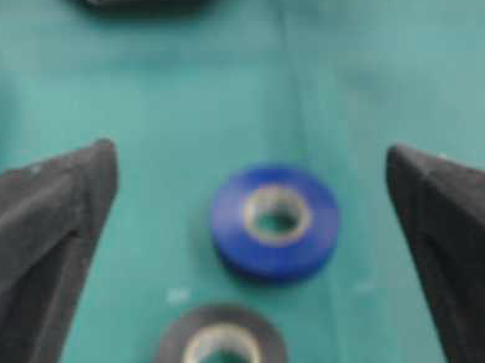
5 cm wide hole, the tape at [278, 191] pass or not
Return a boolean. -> false
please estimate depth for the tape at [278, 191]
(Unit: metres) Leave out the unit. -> 0.465
